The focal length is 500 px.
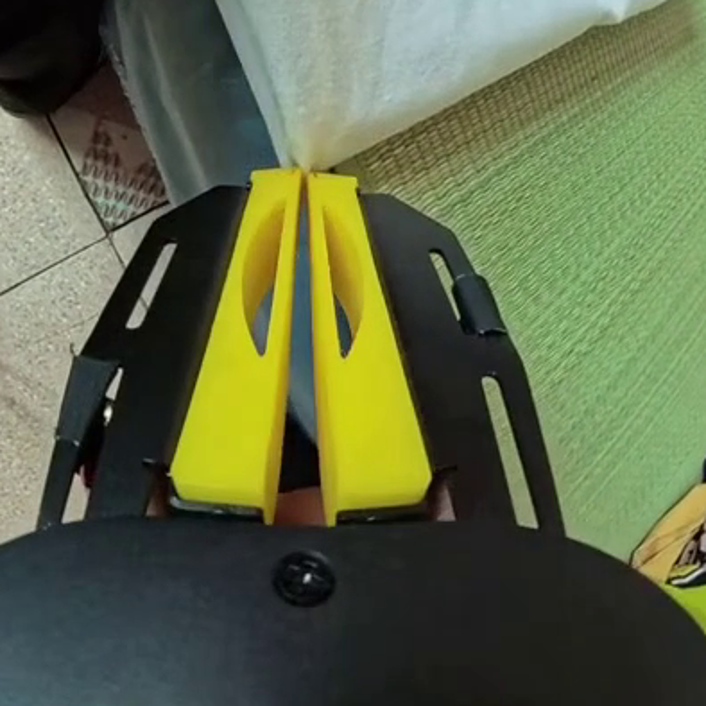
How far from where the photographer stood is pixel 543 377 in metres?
0.287

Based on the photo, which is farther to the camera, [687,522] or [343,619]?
[687,522]

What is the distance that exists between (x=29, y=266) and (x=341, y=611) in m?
0.661

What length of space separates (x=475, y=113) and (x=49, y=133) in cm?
54.4

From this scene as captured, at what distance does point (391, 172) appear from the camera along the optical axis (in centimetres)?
19.3

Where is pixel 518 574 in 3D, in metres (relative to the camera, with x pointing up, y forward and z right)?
(-0.027, 0.057, 0.019)

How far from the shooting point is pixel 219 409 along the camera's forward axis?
7.3 centimetres

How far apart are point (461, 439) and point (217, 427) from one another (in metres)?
0.035

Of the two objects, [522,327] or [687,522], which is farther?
[687,522]

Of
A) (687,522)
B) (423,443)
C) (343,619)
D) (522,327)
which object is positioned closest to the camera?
(343,619)

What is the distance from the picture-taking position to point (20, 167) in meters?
0.503

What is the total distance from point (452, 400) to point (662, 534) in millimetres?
552

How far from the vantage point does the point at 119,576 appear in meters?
0.052

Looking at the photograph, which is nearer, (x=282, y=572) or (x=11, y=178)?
(x=282, y=572)

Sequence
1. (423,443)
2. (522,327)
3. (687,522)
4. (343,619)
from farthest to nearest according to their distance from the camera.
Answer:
(687,522) > (522,327) > (423,443) > (343,619)

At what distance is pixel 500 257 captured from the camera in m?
0.239

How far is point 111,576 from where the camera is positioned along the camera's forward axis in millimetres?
52

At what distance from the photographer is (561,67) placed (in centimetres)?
22.6

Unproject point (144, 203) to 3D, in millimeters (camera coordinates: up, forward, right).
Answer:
(181, 587, -268)

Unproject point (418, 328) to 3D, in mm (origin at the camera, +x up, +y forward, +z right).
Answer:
(4, 86, 11)

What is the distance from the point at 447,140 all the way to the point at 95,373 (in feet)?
0.590

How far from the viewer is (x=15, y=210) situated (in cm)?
52.2

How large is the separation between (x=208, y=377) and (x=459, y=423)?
1.49 inches
